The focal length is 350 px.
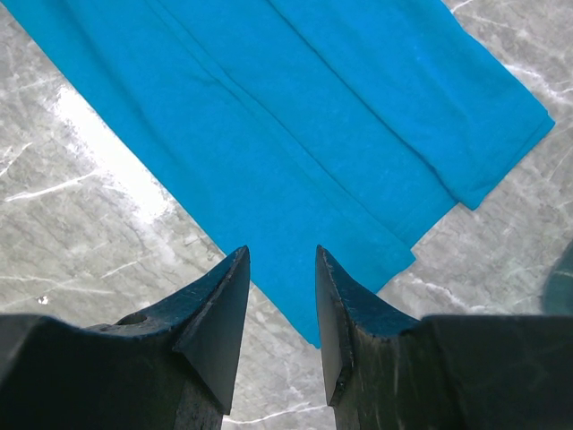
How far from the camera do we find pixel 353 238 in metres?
0.274

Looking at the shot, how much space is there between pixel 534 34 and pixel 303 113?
19.1 centimetres

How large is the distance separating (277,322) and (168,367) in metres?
0.228

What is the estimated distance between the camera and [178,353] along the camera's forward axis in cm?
6.3

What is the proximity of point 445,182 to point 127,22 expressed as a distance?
0.268 meters

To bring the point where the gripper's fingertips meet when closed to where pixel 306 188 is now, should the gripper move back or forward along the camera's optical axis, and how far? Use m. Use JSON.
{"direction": "forward", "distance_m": 0.122}

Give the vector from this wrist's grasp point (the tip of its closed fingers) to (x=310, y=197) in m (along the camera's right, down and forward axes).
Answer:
(0.018, -0.031, 0.122)

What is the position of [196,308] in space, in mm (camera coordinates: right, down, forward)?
(-23, 23, 83)

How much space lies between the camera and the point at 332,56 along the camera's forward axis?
26.5 cm

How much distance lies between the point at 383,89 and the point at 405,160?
5.7 cm

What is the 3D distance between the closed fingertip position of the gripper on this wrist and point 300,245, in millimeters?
125

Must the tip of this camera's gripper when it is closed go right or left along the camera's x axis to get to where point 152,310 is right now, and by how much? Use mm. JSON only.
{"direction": "left", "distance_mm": 28}

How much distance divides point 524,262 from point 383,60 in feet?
0.641

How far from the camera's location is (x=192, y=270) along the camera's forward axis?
275 mm

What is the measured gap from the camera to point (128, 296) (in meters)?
0.275

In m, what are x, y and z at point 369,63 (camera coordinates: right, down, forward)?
(0.058, -0.114, 0.266)

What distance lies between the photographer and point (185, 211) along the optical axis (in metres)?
0.272

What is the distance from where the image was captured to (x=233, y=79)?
0.266 meters

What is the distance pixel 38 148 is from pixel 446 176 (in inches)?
12.32

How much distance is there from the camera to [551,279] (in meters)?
0.280

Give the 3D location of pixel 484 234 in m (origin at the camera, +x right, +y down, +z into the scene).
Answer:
(0.152, 0.017, 0.278)

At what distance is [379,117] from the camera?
269mm
